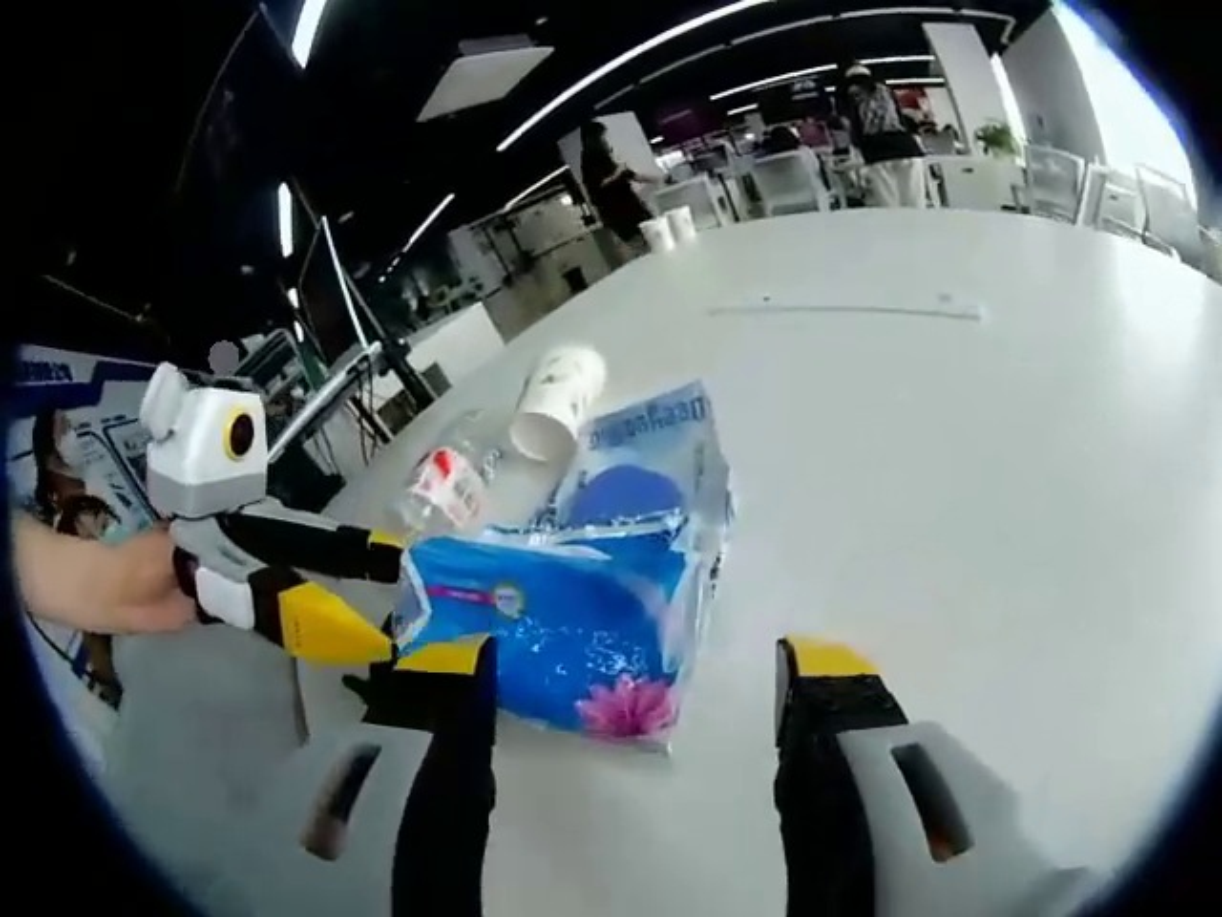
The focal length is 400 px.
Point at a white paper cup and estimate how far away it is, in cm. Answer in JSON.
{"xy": [566, 383], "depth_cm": 29.8}
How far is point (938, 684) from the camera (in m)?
0.10
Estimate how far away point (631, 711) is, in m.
0.12
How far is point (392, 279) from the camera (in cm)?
414.5
